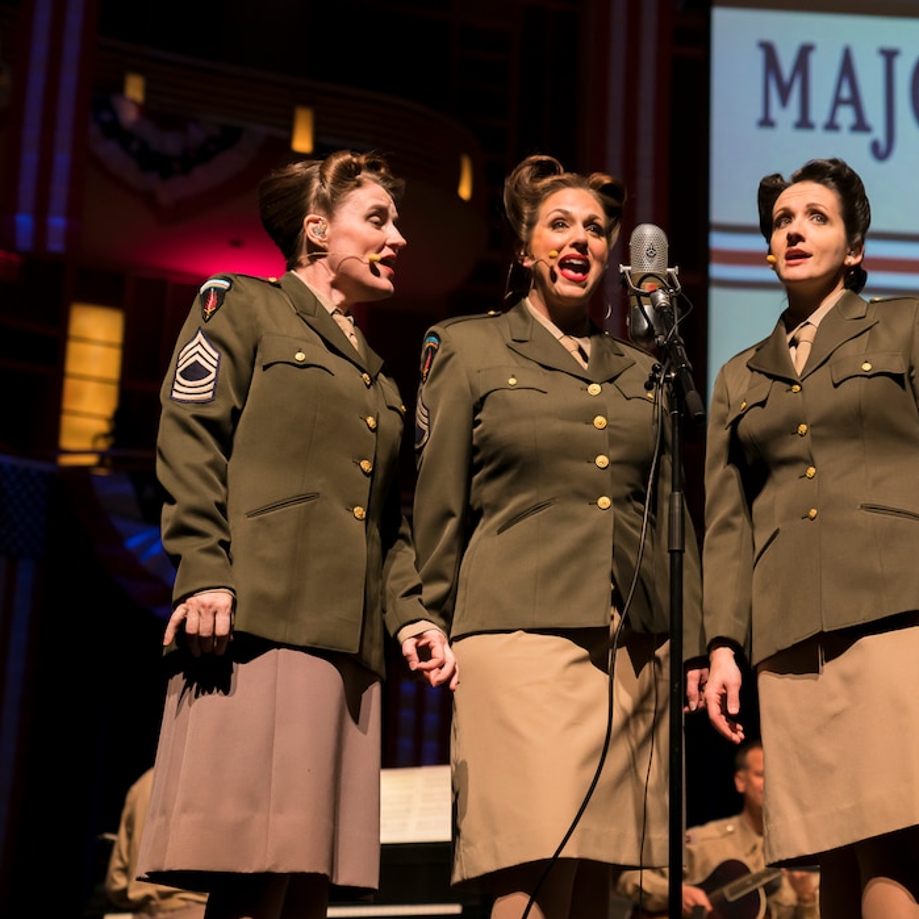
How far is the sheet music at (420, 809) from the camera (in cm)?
439.8
